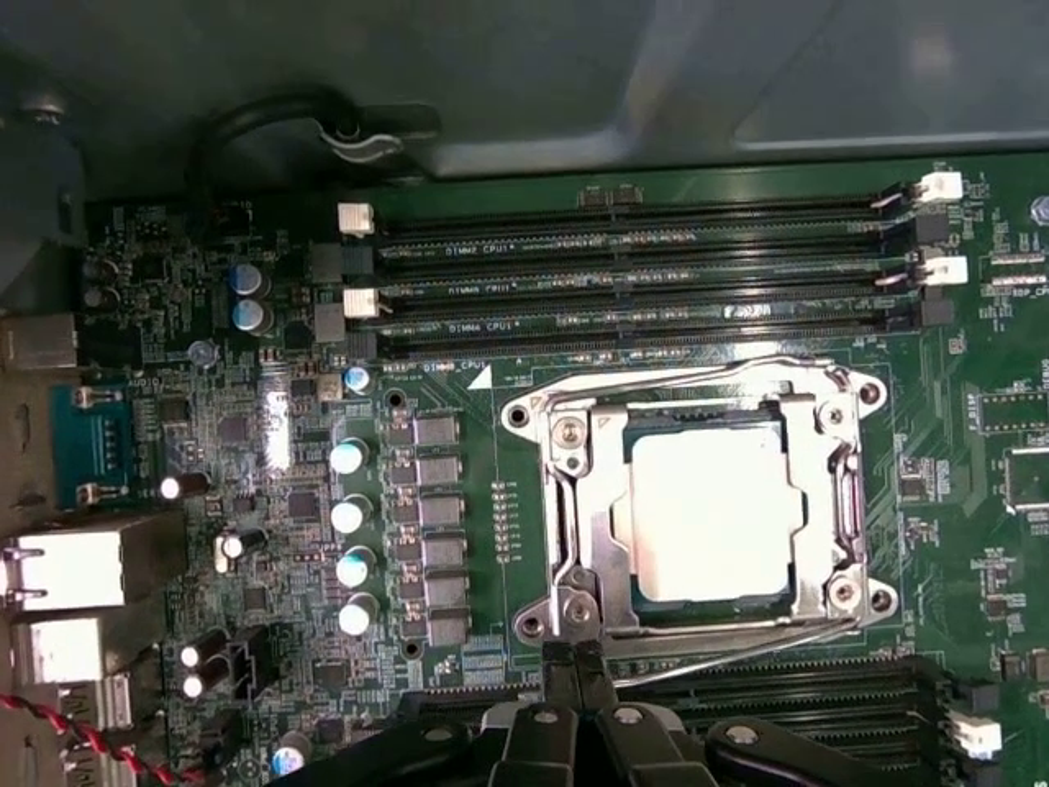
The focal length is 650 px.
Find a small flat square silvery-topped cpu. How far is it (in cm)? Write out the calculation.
Pixel: (708, 514)
Edges: (704, 428), (723, 599)
Size in the image = √((723 − 704)² + (599 − 428)²) = 172 px
Physical size ≈ 4.4 cm
Distance = focal length × physical size ÷ size in the image = 650 × 4.4 ÷ 172 = 16.6 cm
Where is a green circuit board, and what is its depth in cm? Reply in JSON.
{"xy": [494, 543], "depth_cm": 17.1}
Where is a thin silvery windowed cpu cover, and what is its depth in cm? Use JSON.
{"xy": [815, 500], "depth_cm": 16.6}
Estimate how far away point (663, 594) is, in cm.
16.5
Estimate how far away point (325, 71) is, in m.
0.123
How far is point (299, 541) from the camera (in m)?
0.170
